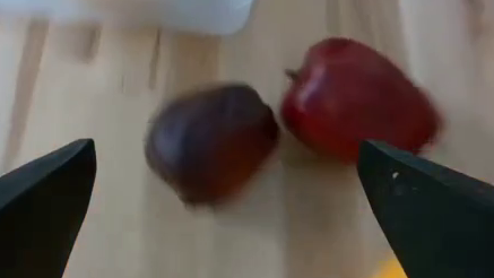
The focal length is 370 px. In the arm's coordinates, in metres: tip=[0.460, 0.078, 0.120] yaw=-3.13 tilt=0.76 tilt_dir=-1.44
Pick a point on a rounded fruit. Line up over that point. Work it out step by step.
Rounded fruit: pixel (210, 142)
Spot straight below the gripper: (240, 206)
Offset right in the picture: about -0.013 m
Offset up in the picture: about 0.024 m
Picture right, in the arm's axes = (cos(yaw), sin(yaw)) = (cos(-3.13), sin(-3.13)) = (-1.000, -0.012)
Picture up, in the arm's axes = (-sin(yaw), cos(yaw)) = (0.012, -1.000)
Move = offset right * picture right + offset up * picture up = -0.013 * (-1.000, -0.012) + 0.024 * (0.012, -1.000) = (0.013, -0.024) m
Target = tip + move = (0.460, 0.078) + (0.013, -0.024) = (0.473, 0.054) m
Length of the move = sqrt(0.013^2 + (-0.024)^2) = 0.027 m
Lined up before the move (within 0.02 m)? 0.027 >= 0.02, so no
